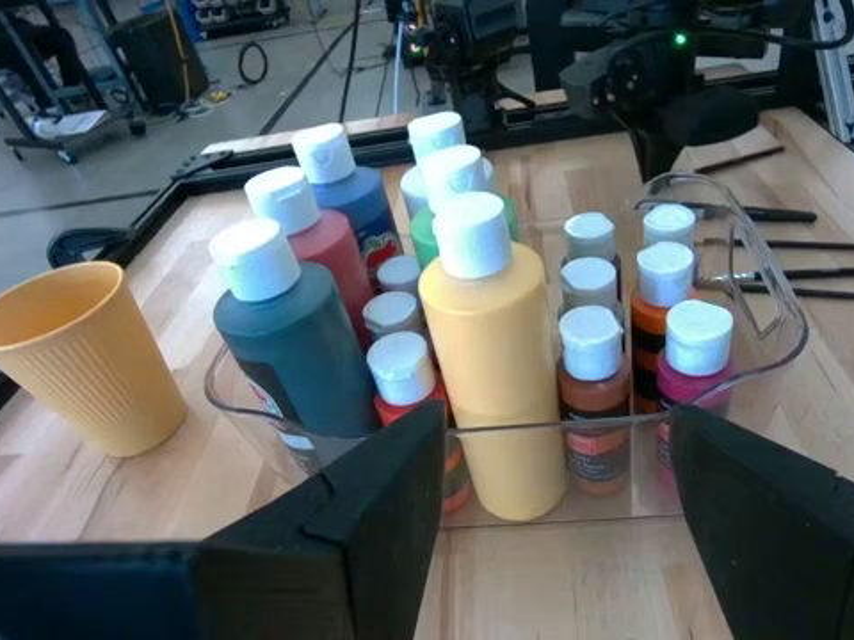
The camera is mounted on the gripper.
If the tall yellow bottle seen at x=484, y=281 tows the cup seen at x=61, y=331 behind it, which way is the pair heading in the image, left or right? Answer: Right
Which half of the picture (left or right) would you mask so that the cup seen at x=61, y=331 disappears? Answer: Left
